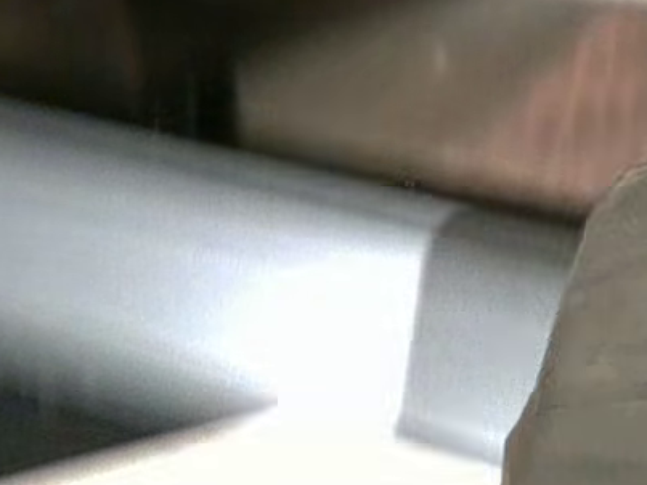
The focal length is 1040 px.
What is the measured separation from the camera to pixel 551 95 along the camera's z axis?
41.9 centimetres

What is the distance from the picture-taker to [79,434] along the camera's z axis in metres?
0.565

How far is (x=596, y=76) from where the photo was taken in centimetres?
40.7

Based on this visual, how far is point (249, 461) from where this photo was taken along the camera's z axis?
0.507 metres

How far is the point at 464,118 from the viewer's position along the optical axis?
1.454 ft

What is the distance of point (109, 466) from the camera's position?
556mm

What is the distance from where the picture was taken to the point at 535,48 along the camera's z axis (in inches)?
16.60
